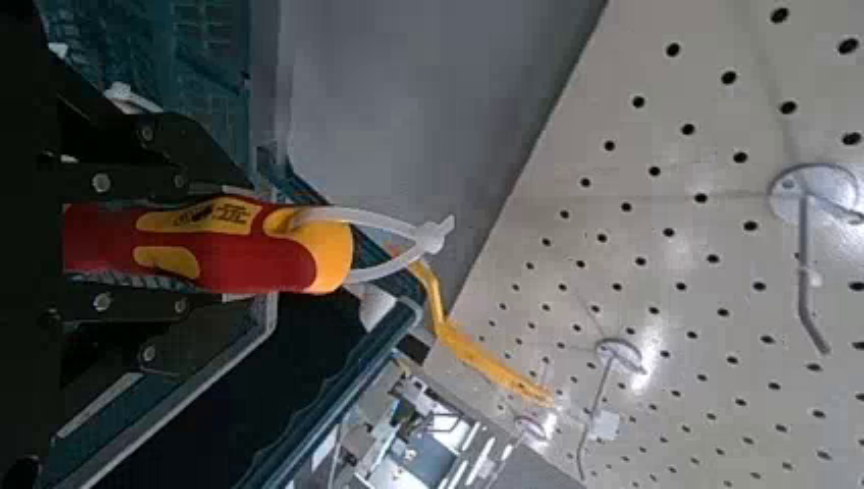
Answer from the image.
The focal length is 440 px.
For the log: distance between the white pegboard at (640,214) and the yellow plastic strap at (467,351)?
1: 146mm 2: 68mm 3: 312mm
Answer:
1
